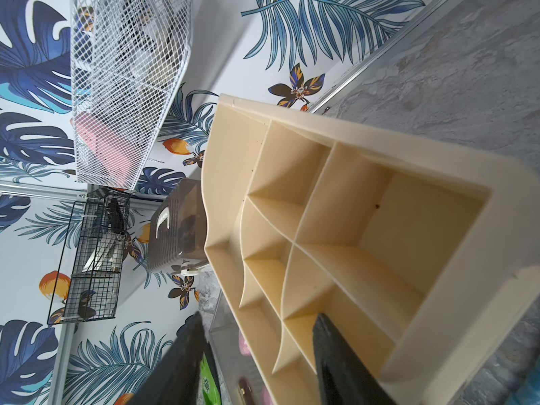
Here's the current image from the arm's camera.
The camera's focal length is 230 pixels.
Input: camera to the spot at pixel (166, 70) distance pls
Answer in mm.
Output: 259 millimeters.
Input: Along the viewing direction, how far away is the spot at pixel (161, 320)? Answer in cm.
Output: 81.3 centimeters.
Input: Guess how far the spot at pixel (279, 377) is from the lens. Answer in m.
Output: 0.151 meters.
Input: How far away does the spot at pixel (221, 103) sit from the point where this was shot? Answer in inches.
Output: 7.8 inches.
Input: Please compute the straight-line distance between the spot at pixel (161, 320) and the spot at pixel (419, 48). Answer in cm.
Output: 99.1 centimeters.
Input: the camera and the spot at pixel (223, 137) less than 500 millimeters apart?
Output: Yep.
